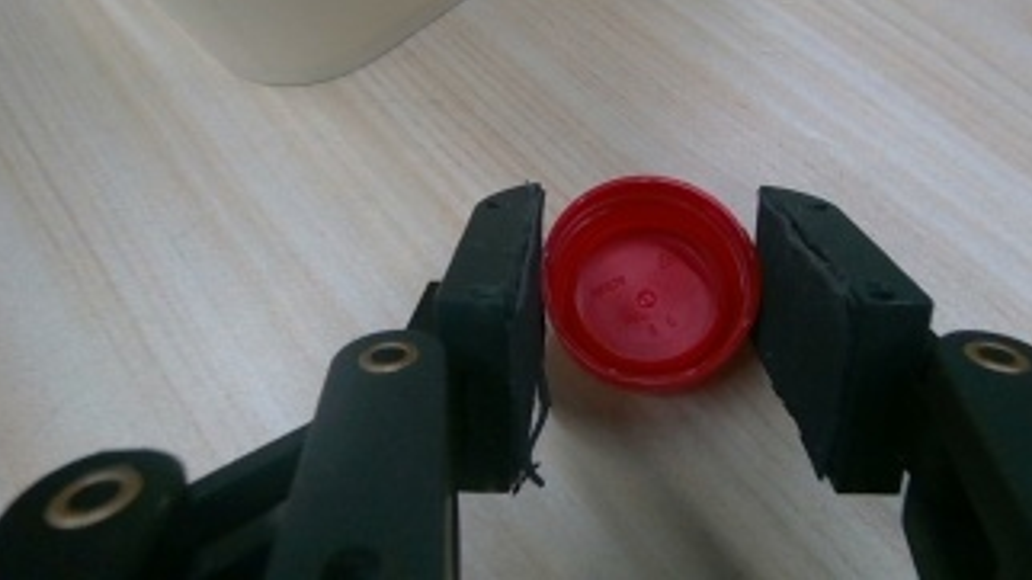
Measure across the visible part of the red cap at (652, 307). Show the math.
True size ~ 2.9 cm
Edge pixels: (652, 177), (652, 389)
Size in the image = 389 - 177 = 212 px
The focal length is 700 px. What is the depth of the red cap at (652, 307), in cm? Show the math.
Depth = focal length * true size / size in the image = 700 * 2.9 / 212 = 9.6 cm
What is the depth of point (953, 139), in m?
0.13
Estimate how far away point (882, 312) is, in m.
0.07
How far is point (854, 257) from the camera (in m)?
0.07
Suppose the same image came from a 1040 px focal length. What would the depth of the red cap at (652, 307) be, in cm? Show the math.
Depth = focal length * true size / size in the image = 1040 * 2.9 / 212 = 14.2 cm
